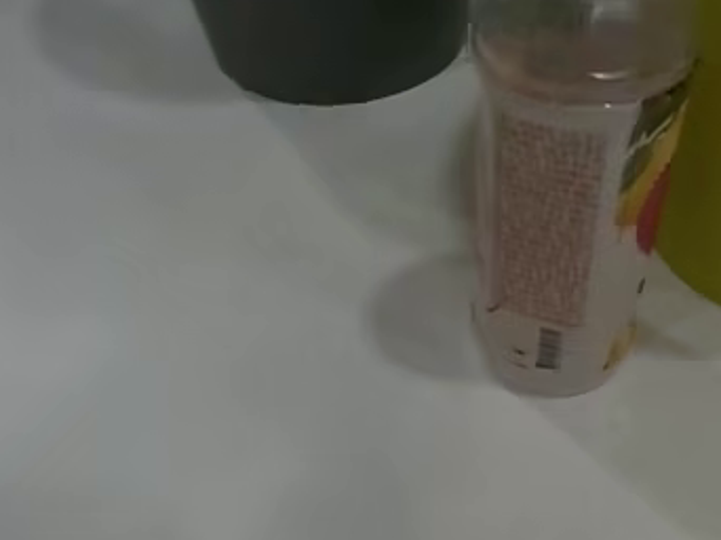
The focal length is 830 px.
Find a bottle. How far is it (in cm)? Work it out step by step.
Position in the image: (578, 85)
Endpoints: (480, 78), (689, 73)
Size in pixels = √((689 - 480)² + (78 - 73)²) = 209 px
Physical size ≈ 5.8 cm
Depth = focal length · physical size / size in pixels = 830 · 5.8 / 209 = 23.0 cm
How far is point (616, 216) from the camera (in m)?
0.261
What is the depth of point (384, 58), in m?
0.440
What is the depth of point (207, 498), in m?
0.308
